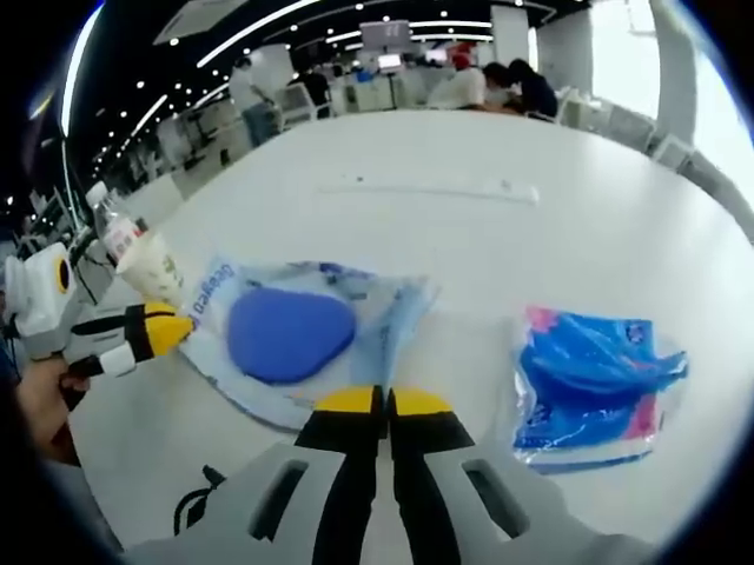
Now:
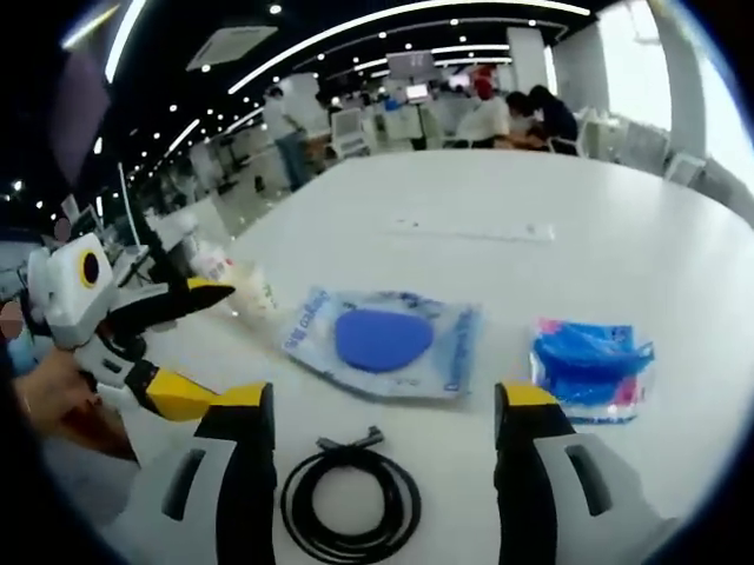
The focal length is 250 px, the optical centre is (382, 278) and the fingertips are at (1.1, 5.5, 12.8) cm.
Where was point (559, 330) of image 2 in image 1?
[554, 325]
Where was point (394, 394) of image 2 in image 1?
[288, 422]
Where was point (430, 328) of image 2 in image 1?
[352, 317]
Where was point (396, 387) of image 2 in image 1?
[293, 410]
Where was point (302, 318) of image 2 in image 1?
[197, 300]
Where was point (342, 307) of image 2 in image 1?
[244, 286]
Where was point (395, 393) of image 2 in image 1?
[291, 420]
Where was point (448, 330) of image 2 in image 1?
[376, 320]
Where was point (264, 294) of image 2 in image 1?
[164, 270]
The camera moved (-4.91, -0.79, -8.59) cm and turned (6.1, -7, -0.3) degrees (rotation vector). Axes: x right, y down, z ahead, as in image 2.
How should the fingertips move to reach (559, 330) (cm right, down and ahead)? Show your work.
Same point in image 1: (554, 325)
Lens distortion: too large to triangulate
Estimated depth ~ 19.3 cm
Right of the camera ~ 17.0 cm
Down from the camera ~ 5.0 cm
From the fingertips = (right, down, depth) - fingertips = (17.0, 5.0, 19.3) - (1.1, 5.5, 12.8) = (15.9, -0.5, 6.5) cm
If I closed now, would that point be between the fingertips? no
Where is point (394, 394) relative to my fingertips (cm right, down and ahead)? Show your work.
Same point in image 1: (288, 422)
Lens distortion: too large to triangulate
Estimated depth ~ 19.8 cm
Right of the camera ~ 1.0 cm
Down from the camera ~ 10.0 cm
From the fingertips = (right, down, depth) - fingertips = (1.0, 10.0, 19.8) - (1.1, 5.5, 12.8) = (-0.1, 4.5, 7.0) cm
If I closed now, would that point be between the fingertips? no
